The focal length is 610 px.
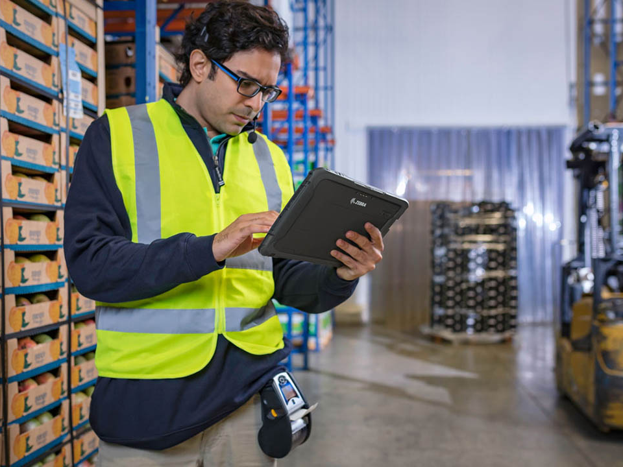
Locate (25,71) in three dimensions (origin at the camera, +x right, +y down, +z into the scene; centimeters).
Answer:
(-128, -73, 275)

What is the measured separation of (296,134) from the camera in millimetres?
9430

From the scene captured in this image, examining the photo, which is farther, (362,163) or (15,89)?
(362,163)

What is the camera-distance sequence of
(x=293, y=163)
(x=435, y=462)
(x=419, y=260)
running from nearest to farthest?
(x=435, y=462)
(x=293, y=163)
(x=419, y=260)

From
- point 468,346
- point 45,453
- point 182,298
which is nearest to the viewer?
point 182,298

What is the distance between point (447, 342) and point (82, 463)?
8.19 m

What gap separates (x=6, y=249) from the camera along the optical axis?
8.63 ft

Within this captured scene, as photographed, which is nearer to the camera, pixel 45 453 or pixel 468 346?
pixel 45 453

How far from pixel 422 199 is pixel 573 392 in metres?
7.51

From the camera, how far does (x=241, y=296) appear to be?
5.24ft

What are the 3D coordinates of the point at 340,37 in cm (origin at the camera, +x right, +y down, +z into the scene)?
(63, -423, 1311)

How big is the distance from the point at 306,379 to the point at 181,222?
20.1ft

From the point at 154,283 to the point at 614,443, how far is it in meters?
5.02

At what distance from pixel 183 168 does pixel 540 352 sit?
9.15m

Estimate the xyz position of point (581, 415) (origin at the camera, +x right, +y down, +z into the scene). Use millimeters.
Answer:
(2694, 1814, 5985)

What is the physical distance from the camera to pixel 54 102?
3009mm

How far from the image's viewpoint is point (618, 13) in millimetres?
13465

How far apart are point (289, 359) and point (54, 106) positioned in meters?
4.58

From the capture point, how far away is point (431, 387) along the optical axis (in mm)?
7144

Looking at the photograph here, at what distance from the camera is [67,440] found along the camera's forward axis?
3069mm

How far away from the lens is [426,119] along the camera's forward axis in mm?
12907

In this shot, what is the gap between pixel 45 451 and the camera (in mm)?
2831
